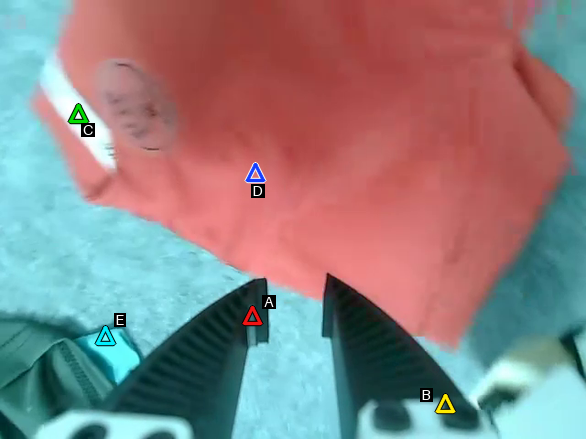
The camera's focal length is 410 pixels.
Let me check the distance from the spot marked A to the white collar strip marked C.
About 134 millimeters
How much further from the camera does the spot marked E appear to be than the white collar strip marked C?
About 32 millimeters
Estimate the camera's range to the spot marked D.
About 187 millimeters
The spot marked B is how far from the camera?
About 77 millimeters
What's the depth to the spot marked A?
About 120 millimeters
